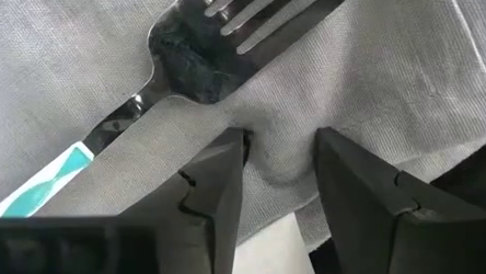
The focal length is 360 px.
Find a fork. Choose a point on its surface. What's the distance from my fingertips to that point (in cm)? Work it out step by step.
Where the fingertips would meet: pixel (285, 146), depth ≈ 10.9 cm
Fork: pixel (205, 65), depth ≈ 11.8 cm
Forward = object depth − fingertip depth = 11.8 − 10.9 = 0.9 cm
Right of the fingertips ≈ -2.5 cm
Down from the fingertips ≈ -2.5 cm
Straight-line distance = √(forward² + right² + down²) = √(0.9² + (-2.5)² + (-2.5)²) = 3.6 cm
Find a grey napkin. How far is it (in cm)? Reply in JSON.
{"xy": [34, 8], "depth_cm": 11.0}
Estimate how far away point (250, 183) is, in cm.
12.6
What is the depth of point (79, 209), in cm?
11.8
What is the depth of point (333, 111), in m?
0.118
